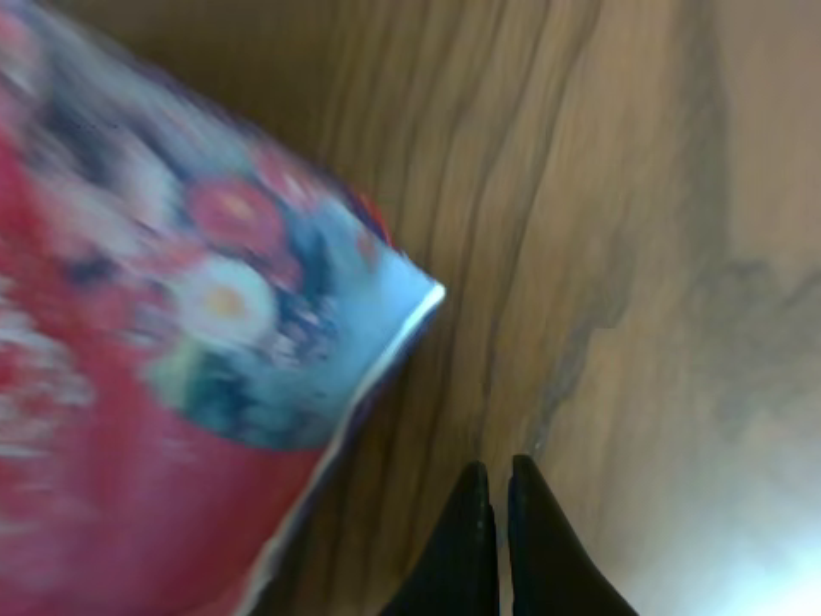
Is the package less than 0.12 metres away from the gripper tips or not?
a) No
b) Yes
=> b
